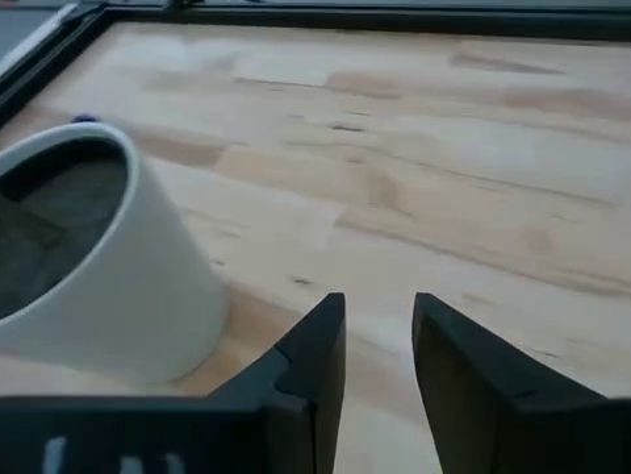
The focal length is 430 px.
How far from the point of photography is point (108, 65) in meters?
0.612

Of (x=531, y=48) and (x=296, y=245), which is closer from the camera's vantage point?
(x=296, y=245)

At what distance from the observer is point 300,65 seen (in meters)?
0.475

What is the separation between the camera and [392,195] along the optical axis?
1.102 feet

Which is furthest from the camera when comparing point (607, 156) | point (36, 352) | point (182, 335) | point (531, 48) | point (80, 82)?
point (80, 82)

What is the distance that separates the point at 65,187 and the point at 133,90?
344 mm

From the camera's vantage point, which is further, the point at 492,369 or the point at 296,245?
the point at 296,245

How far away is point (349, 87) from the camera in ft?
1.404

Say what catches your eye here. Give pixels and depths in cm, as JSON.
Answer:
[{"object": "white pot", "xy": [72, 250], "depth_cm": 22.5}]

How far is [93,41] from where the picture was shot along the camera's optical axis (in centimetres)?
67.3

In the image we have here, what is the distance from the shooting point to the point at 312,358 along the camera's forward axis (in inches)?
2.77

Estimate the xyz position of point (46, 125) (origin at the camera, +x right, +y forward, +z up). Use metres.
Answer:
(-0.344, 0.566, 0.142)

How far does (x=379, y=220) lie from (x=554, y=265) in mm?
124

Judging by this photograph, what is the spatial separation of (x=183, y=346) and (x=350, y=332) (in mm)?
108

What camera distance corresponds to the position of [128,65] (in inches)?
23.45

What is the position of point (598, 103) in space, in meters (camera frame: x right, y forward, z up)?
(0.224, 0.324, 0.106)

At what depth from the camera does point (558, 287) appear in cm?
25.6

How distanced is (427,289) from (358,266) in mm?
53
